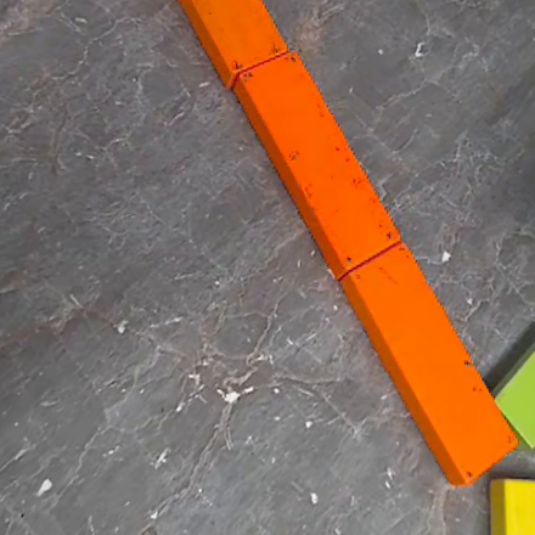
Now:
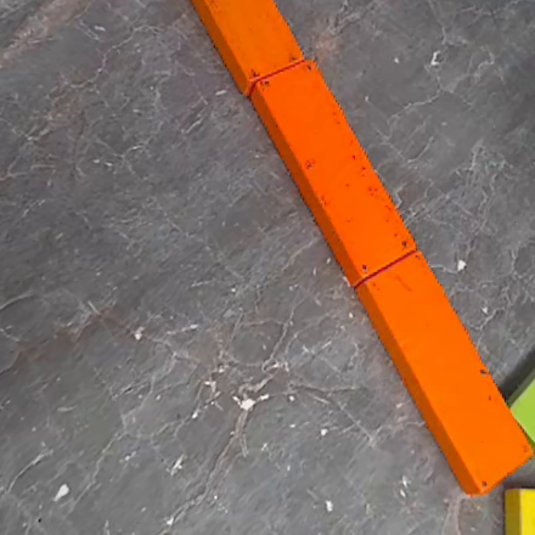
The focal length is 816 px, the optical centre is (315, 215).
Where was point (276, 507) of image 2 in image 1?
[261, 500]
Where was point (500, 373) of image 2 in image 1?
[485, 364]
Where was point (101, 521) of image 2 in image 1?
[84, 515]
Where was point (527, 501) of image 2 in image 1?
[512, 492]
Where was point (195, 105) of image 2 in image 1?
[178, 97]
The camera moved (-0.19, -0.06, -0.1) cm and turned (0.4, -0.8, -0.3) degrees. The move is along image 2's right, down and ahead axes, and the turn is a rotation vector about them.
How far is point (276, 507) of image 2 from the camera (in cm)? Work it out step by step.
In image 1: (261, 500)
Lens distortion: small, but non-square pixels can throw off triangulation
Estimated depth ~ 30.0 cm
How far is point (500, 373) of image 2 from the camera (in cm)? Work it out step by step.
In image 1: (485, 364)
Lens distortion: small, but non-square pixels can throw off triangulation
Estimated depth ~ 34.2 cm
